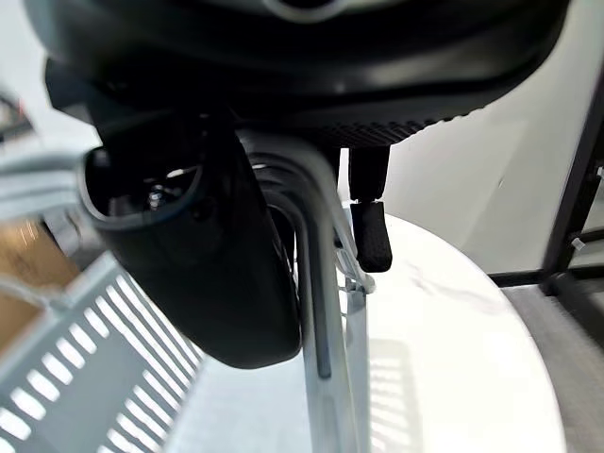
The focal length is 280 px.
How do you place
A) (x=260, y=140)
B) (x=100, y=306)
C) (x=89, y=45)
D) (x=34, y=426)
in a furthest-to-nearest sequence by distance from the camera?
(x=100, y=306)
(x=34, y=426)
(x=260, y=140)
(x=89, y=45)

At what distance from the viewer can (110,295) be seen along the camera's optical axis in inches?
10.29

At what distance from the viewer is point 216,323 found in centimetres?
7.2

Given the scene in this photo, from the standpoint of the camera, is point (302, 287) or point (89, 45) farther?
point (302, 287)

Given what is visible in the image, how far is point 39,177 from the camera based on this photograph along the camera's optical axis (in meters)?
0.13

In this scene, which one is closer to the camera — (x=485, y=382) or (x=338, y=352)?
(x=338, y=352)

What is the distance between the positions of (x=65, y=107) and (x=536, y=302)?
1.03 m

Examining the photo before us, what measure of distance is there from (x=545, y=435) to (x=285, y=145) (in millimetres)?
333

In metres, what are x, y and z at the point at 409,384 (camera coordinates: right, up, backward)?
(0.117, -0.163, -0.310)

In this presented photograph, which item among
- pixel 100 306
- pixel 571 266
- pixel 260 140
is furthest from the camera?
pixel 571 266

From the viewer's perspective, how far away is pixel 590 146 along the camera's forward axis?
59.7cm

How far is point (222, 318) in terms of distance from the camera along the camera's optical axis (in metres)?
0.07

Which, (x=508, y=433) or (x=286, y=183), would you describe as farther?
(x=508, y=433)

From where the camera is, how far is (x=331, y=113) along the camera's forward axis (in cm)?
6.0

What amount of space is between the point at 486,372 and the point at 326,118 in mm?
346

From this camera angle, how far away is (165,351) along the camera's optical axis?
30.5 centimetres

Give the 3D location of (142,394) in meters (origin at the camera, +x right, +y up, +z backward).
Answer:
(-0.153, -0.153, -0.273)

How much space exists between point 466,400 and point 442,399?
0.02 meters

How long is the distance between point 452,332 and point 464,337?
14 mm

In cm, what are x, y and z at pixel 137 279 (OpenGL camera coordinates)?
(-3.6, -1.0, -6.2)

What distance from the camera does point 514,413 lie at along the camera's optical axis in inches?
10.21

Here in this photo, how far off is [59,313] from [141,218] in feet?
0.81

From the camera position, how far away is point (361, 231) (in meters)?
0.14
